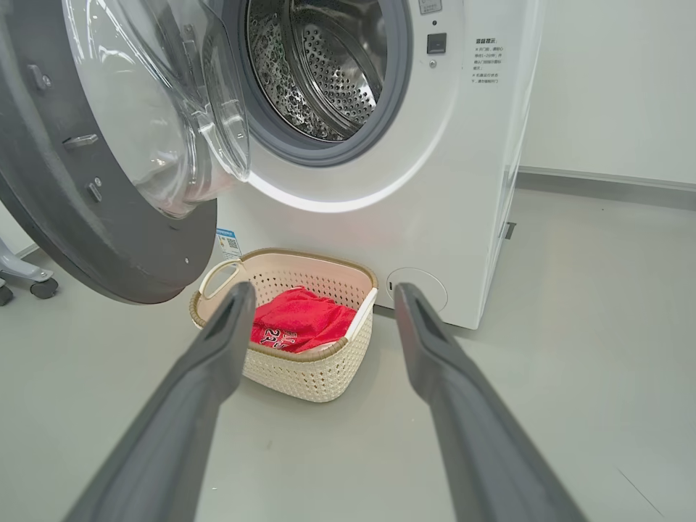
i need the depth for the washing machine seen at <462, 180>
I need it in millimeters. 497
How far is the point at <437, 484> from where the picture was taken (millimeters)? 446
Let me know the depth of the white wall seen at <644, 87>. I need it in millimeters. 837
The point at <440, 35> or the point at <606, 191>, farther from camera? point at <606, 191>
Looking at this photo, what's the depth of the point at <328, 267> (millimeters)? 643
